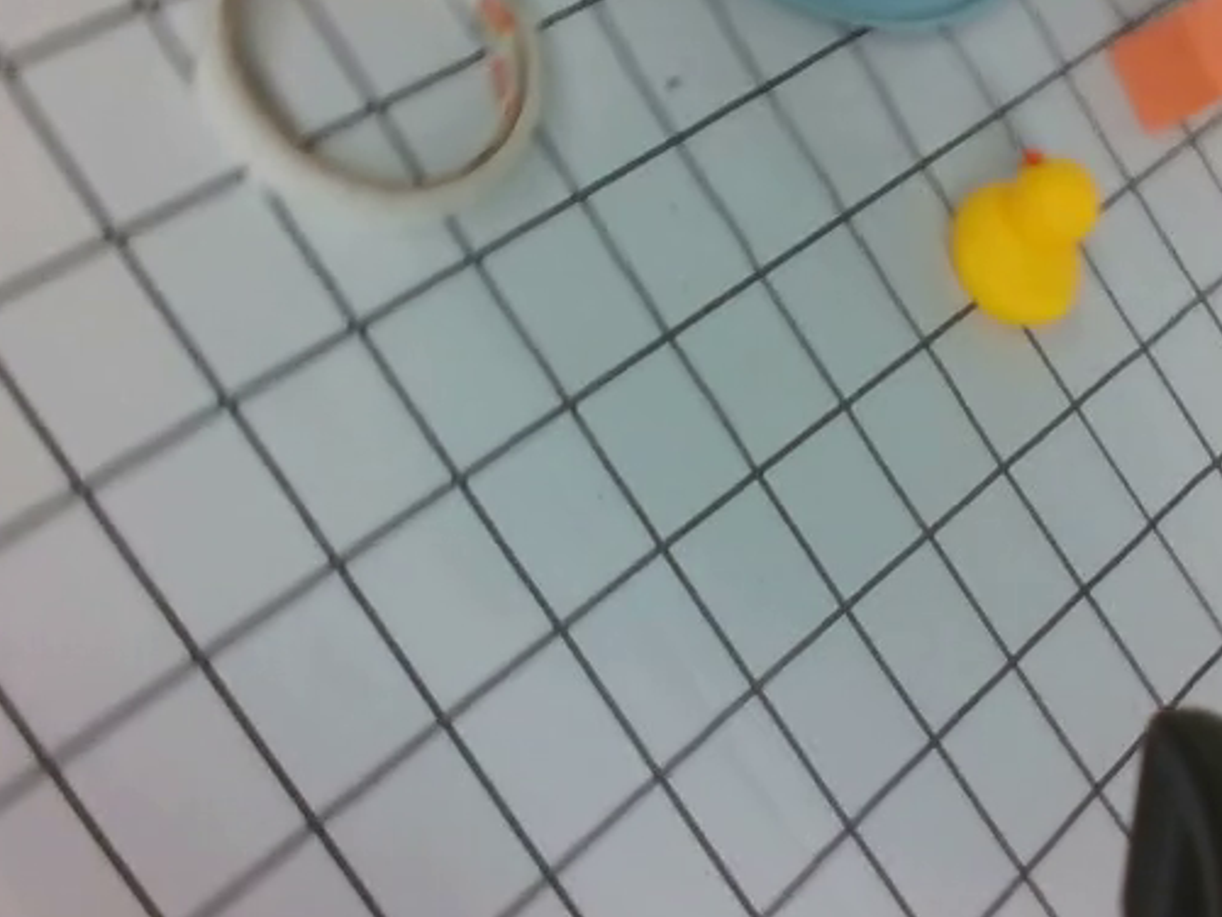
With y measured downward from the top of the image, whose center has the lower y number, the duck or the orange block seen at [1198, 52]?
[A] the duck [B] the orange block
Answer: B
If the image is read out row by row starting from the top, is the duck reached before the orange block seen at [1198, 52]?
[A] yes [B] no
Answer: B
